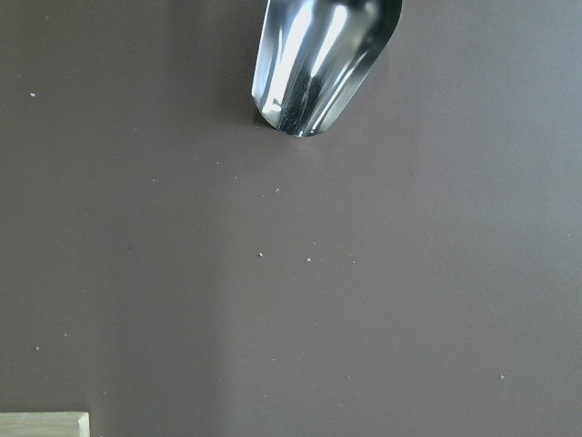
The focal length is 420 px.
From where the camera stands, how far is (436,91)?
0.352m

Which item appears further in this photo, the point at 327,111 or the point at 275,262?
the point at 275,262

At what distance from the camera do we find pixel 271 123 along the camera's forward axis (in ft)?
1.114

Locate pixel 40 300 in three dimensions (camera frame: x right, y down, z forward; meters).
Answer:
(-0.206, 0.069, 0.344)

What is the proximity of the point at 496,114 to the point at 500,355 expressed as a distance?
0.204m

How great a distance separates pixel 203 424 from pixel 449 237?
25.9cm

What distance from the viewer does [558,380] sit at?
1.178 feet

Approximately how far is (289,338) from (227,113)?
0.634ft

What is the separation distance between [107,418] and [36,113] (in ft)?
0.843

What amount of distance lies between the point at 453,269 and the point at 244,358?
7.50 inches

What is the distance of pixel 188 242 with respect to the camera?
1.139ft

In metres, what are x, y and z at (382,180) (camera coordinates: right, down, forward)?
(0.075, -0.030, 0.352)

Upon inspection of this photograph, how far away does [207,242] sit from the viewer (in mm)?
348

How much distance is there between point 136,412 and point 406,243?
26.4 centimetres

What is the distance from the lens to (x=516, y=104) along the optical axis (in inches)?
13.95

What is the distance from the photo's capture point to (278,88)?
13.10 inches

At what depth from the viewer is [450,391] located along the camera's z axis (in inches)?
14.01

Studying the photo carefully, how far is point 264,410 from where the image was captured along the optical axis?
35.1 cm

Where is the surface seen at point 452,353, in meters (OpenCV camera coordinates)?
(0.136, 0.115, 0.356)

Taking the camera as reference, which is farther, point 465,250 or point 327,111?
point 465,250
